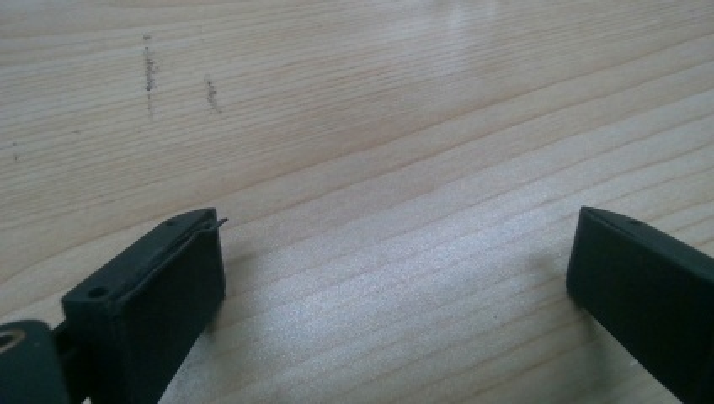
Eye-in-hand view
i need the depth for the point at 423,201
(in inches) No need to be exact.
4
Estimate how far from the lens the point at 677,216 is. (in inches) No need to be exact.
4
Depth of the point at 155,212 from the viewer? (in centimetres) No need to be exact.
11
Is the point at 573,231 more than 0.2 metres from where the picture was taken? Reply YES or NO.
NO
